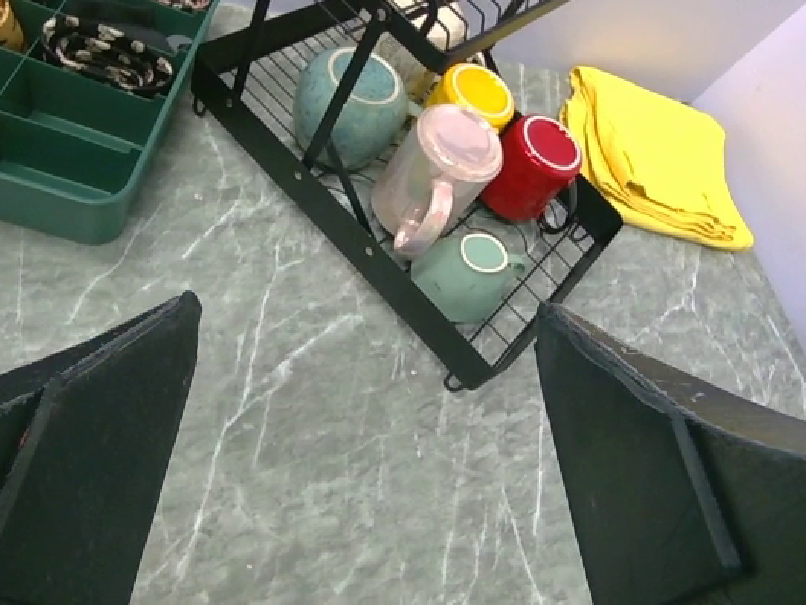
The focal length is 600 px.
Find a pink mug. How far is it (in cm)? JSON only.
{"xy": [435, 170], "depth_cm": 50.8}
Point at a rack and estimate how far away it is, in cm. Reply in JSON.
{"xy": [361, 228], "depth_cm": 51.9}
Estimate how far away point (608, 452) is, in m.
0.10
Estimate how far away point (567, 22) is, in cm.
81.8
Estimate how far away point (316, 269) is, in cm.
56.5
